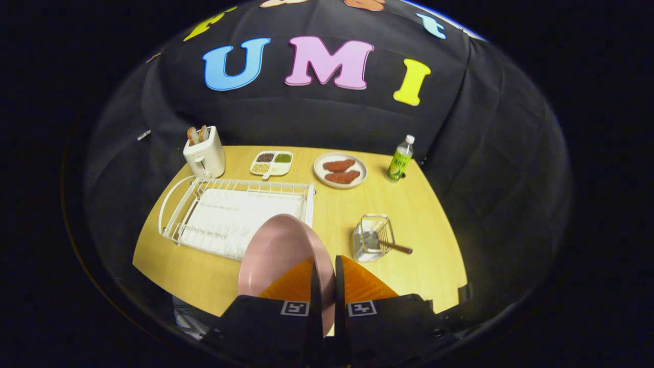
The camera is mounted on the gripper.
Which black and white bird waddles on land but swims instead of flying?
A penguin.

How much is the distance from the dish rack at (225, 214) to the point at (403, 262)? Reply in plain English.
I'd say 524 mm.

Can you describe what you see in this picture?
A gripper with a pink plate reaches over a light wooden table with a white dish rack, a toaster, a divided tray of food, a plate of reddish-brown food, a green-labelled bottle and a small wire basket, with colourful letters on a dark curtain behind.

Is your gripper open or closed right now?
It is nearly closed, with the fingers close together around the edge of a plate.

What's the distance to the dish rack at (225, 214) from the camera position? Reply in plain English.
Close to 419 mm.

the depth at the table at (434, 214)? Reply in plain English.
Maybe 515 mm.

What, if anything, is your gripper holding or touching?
It appears to be holding a pink plate.

